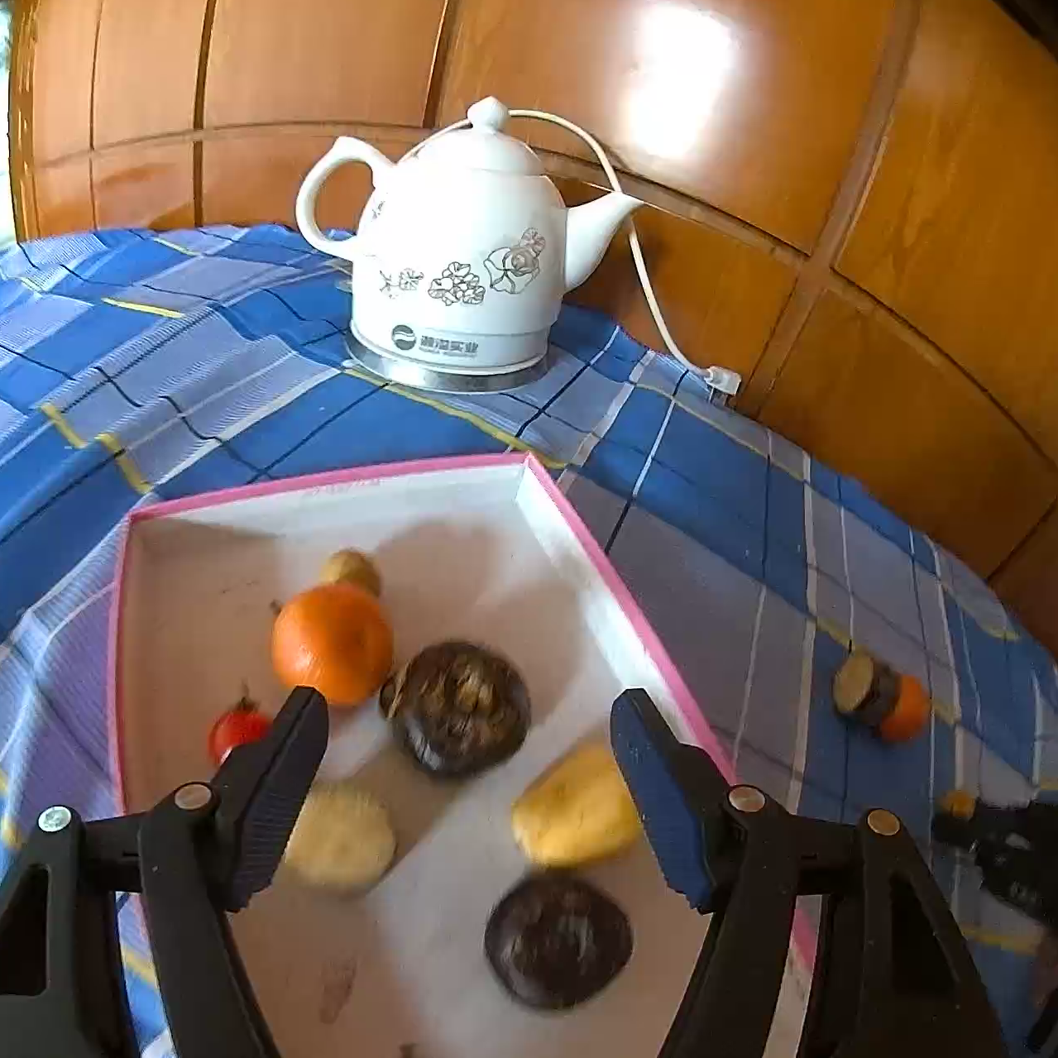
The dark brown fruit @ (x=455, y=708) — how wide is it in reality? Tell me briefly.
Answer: The true width of the dark brown fruit @ (x=455, y=708) is 4.4 cm.
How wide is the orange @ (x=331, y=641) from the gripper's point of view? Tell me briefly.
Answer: To grasp the orange @ (x=331, y=641), the gripper must open about 4.0 cm.
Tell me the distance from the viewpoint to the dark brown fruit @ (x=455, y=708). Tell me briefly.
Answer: The depth of the dark brown fruit @ (x=455, y=708) is 15.4 cm.
